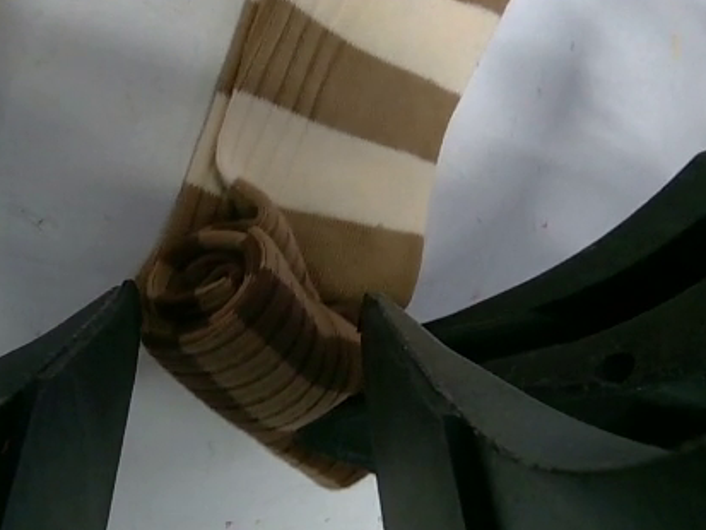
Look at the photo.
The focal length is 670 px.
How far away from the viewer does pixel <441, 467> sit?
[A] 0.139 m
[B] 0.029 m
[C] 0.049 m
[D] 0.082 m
D
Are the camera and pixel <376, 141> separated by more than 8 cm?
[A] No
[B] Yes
B
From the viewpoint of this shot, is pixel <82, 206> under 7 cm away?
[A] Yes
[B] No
B
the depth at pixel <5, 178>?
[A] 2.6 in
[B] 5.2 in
B
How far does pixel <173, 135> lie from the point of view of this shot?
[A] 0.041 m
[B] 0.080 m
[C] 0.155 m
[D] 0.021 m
C
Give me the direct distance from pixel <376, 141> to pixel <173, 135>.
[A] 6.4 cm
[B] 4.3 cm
A
